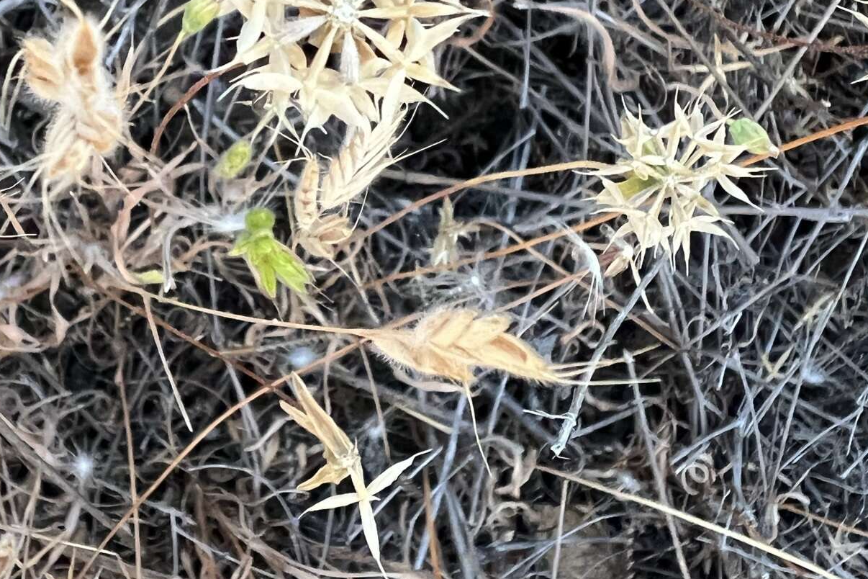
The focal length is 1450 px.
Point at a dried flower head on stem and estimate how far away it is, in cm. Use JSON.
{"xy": [341, 6], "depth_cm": 10.7}
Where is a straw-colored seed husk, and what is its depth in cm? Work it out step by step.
Location: (462, 347)
Opposite edges: (372, 338), (555, 369)
Size in pixels = √((555 − 372)² + (369 − 338)²) = 186 px
Physical size ≈ 1.5 cm
Depth = focal length × physical size / size in pixels = 1450 × 1.5 / 186 = 11.7 cm
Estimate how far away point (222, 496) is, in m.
0.155
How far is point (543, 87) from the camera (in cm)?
16.0
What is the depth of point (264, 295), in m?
0.157
